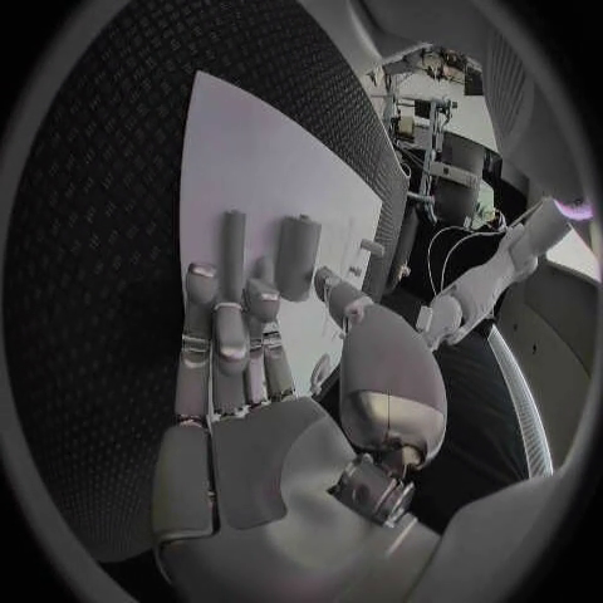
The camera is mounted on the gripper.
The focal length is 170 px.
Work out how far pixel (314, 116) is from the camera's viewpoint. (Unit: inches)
5 in.
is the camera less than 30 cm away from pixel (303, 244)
Yes.
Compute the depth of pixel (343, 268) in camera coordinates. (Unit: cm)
26 cm.
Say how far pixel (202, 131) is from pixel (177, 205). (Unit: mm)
38 mm.
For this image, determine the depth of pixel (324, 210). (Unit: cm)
18 cm.
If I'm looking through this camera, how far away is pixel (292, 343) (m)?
0.22 m.
